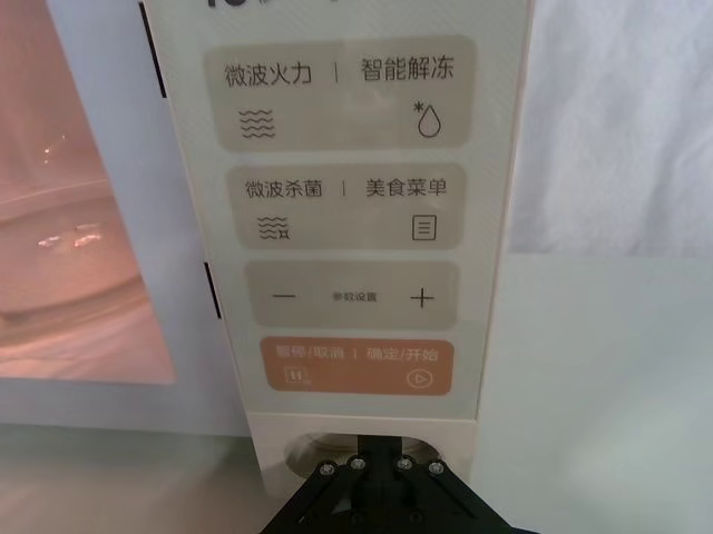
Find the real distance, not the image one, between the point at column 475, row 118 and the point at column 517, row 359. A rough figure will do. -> 20 cm
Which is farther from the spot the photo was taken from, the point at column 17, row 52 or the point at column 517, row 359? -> the point at column 17, row 52
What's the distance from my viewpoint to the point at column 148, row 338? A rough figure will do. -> 22 cm
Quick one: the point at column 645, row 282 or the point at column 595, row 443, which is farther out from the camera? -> the point at column 645, row 282
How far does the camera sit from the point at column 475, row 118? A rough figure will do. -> 9 cm
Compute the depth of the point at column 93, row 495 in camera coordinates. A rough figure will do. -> 19 cm
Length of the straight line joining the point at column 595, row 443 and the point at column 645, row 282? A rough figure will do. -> 17 cm
